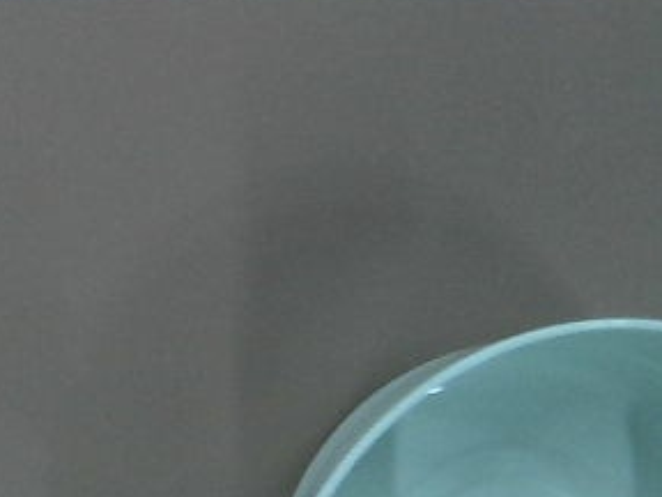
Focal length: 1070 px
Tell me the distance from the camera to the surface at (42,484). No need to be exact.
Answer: 8 in
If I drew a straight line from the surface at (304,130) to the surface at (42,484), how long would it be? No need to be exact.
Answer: 3 in
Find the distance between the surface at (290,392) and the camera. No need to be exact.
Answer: 8 in
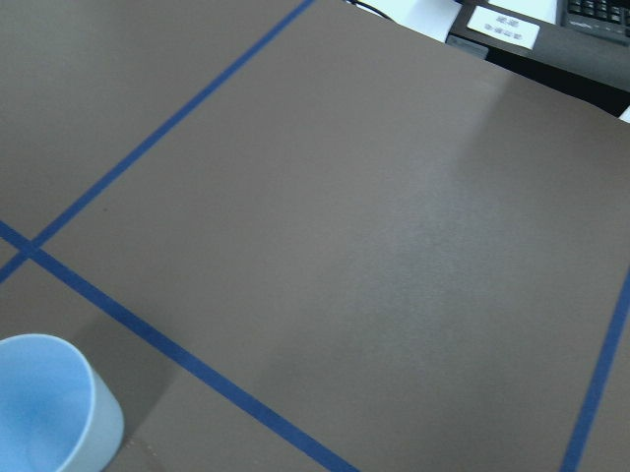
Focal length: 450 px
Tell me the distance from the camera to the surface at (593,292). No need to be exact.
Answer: 14 in
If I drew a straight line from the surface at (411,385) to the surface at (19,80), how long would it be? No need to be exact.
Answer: 17 in
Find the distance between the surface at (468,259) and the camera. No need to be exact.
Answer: 14 in
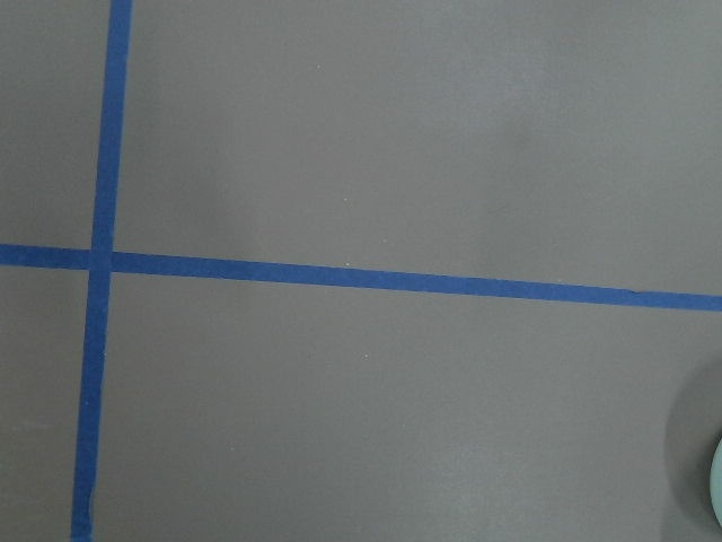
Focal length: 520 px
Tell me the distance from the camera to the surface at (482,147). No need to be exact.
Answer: 12 in
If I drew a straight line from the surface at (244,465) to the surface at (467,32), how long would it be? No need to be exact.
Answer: 11 in
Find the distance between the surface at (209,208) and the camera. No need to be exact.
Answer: 11 in
